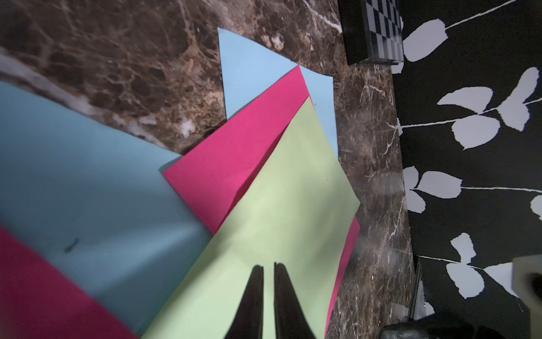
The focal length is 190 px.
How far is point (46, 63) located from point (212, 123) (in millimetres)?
65

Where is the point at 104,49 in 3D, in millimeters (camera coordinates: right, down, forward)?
(-67, -44, 78)

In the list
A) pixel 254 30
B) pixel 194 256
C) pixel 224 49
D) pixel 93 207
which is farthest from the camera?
pixel 254 30

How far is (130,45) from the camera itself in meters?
0.085

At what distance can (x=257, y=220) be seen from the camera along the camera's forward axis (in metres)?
0.129

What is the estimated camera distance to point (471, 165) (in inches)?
19.02

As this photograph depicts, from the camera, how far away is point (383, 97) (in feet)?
1.321

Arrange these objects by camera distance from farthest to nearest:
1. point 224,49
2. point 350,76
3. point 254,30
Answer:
point 350,76 > point 254,30 > point 224,49

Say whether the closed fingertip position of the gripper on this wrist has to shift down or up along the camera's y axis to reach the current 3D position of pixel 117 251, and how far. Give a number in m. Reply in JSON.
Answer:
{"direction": "up", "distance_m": 0.017}

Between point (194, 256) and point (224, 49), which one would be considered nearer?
point (194, 256)

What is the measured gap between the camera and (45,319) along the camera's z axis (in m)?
0.063

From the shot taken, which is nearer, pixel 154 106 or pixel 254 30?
pixel 154 106

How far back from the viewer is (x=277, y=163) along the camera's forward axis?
14.6 centimetres

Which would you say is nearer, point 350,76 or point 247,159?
point 247,159

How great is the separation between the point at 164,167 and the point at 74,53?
0.169ft

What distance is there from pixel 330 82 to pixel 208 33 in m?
0.158

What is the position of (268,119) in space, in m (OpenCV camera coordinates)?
(0.001, -0.032, 0.144)

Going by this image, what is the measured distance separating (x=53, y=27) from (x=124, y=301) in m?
0.102

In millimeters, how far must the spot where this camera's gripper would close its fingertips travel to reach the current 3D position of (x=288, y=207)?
63

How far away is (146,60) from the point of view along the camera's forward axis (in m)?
0.089

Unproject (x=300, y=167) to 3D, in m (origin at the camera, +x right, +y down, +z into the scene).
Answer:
(0.030, 0.002, 0.168)

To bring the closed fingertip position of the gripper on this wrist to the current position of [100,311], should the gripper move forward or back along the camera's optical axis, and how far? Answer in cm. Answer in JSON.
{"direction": "back", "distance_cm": 2.2}

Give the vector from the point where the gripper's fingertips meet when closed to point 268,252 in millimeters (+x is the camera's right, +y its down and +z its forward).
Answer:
(2, 8, 40)

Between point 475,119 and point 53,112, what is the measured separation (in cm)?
70.7

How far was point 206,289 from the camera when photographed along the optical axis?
0.333 feet

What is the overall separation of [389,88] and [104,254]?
0.548 metres

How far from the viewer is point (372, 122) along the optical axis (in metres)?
0.336
